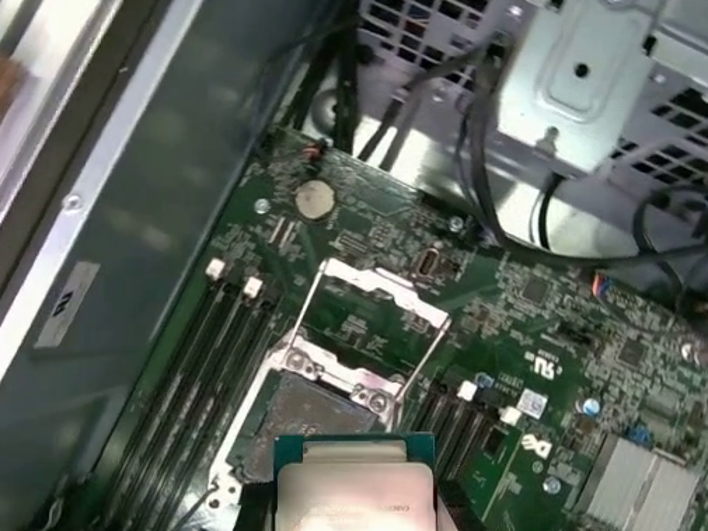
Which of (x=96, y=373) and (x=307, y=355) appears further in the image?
(x=307, y=355)

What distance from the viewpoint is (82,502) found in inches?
10.49

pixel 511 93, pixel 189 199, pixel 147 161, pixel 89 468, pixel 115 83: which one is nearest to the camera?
pixel 115 83

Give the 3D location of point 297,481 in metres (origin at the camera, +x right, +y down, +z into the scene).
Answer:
(-0.015, 0.058, 0.147)

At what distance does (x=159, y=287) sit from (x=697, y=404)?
0.274m

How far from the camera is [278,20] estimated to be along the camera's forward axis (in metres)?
0.244

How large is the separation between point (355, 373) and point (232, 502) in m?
0.089

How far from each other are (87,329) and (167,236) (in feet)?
0.181

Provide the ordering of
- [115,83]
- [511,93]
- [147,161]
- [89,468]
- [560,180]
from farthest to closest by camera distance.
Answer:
1. [560,180]
2. [89,468]
3. [511,93]
4. [147,161]
5. [115,83]

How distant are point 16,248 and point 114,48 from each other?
56 millimetres

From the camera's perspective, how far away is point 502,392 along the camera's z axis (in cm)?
28.6

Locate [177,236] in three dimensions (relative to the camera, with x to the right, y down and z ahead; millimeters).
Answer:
(-79, -13, 246)

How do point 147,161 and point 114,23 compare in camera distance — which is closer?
point 114,23

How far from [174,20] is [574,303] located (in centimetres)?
23.5

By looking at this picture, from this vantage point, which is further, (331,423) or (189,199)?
(331,423)

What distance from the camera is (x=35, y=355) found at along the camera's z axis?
166 mm

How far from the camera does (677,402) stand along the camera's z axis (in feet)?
0.951

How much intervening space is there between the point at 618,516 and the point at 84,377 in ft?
0.836

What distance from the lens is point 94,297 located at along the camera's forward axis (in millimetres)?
189

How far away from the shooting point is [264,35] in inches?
9.33

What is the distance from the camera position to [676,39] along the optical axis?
0.224 meters

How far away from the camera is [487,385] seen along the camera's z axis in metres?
0.269

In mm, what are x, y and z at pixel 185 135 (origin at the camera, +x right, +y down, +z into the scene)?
(-62, -48, 204)
